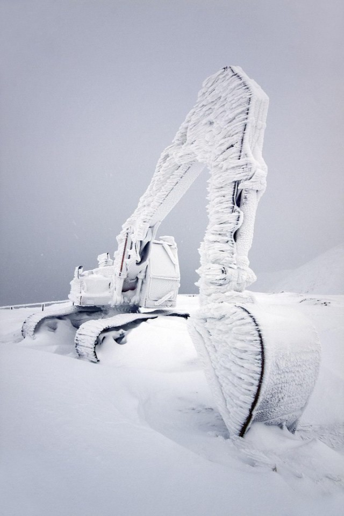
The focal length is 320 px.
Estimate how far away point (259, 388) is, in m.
2.926
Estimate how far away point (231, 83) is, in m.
4.298
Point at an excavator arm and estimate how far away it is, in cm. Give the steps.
Pixel: (229, 186)
Edge pixels: (137, 302), (250, 79)
Apparent span = √((250 - 137)² + (302 - 79)²) = 250 px
Physical span ≈ 331.1 cm
Depth = focal length · physical span / apparent span = 320 · 331.1 / 250 = 423.8 cm
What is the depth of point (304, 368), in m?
3.247
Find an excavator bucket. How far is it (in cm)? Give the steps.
Pixel: (256, 362)
Edge pixels: (217, 304), (296, 424)
Apparent span = √((296 - 217)² + (424 - 304)²) = 144 px
Physical span ≈ 140.6 cm
Depth = focal length · physical span / apparent span = 320 · 140.6 / 144 = 312.4 cm
